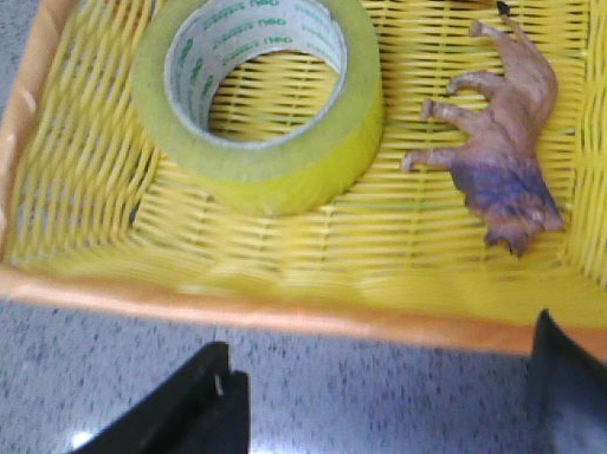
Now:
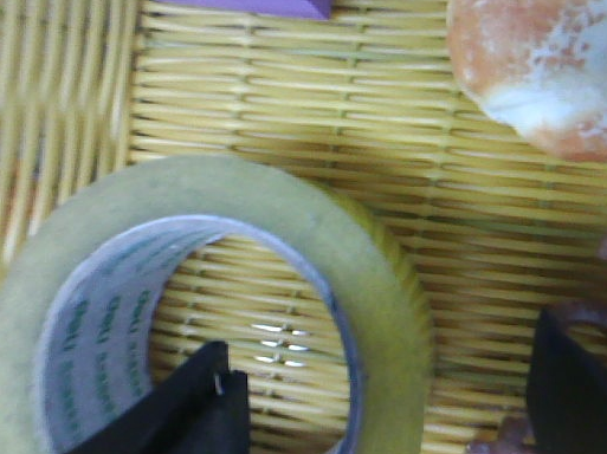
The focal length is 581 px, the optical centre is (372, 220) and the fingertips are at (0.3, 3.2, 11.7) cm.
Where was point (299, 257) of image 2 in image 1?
out of view
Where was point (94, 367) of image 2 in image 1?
[188, 89]
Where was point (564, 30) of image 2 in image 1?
out of view
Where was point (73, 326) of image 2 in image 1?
[184, 53]
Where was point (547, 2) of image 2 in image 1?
out of view
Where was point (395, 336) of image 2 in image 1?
[363, 31]
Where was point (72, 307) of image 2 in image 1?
[186, 38]
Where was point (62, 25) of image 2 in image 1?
out of view
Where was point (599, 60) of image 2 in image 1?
out of view
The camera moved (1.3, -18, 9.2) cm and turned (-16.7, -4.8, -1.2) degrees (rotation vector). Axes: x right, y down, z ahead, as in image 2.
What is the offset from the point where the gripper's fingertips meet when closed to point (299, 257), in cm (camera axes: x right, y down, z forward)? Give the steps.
Match in image 1: out of view, so can't triangulate
Depth ≈ 13.3 cm
Right of the camera = (x − centre x) × depth ÷ focal length = (299 − 372) × 13.3 ÷ 581 = -1.7 cm
Down from the camera = (y − centre y) × depth ÷ focal length = (257 − 220) × 13.3 ÷ 581 = 0.8 cm
Offset = (right, down, depth) − fingertips = (-1.7, 0.8, 13.3) − (0.3, 3.2, 11.7) = (-2.0, -2.4, 1.6) cm
Between the fingers? no
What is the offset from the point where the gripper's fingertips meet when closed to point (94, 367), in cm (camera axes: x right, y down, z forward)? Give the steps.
Match in image 1: (188, 89)
Lens distortion: small
Corrected for the turn = (188, 89) rotated by (16.7, 4.8, 1.2) degrees = (227, -106)
Shift in y = -106 − 367 = -473 px
Pixels from centre = -106 − 220 = -326 px
Depth = (focal length × move down − pixels from centre × move ahead) ÷ shift = (581 × (-18) − (-326) × 9.2) ÷ (-473) = (-10458 − (-2999.2)) ÷ (-473) = -7458.8 ÷ (-473) = 15.8 cm
Right of the camera = (x − centre x) × depth ÷ focal length = (94 − 372) × 15.8 ÷ 581 = -7.6 cm
Down from the camera = (y − centre y) × depth ÷ focal length = (367 − 220) × 15.8 ÷ 581 = 4.0 cm
Offset = (right, down, depth) − fingertips = (-7.6, 4.0, 15.8) − (0.3, 3.2, 11.7) = (-7.9, 0.8, 4.1) cm
Between the fingers? no
